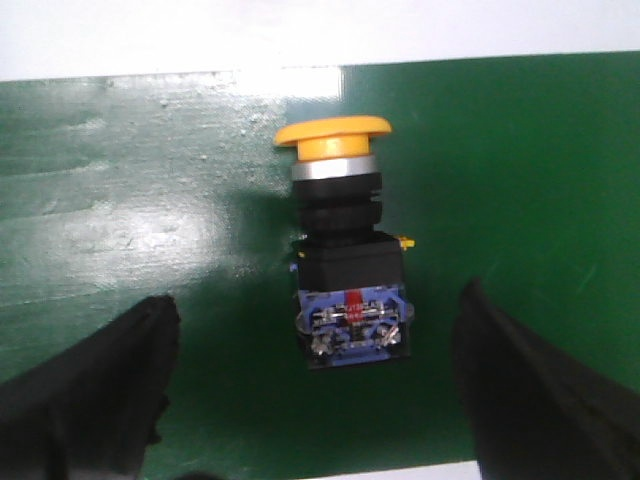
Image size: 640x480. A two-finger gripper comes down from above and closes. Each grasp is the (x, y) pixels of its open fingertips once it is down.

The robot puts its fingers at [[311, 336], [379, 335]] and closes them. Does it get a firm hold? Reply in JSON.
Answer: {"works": false, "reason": "too_narrow"}

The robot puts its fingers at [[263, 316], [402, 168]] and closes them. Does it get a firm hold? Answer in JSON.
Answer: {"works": true}

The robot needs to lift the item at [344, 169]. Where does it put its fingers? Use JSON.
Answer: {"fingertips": [[262, 245], [412, 229]]}

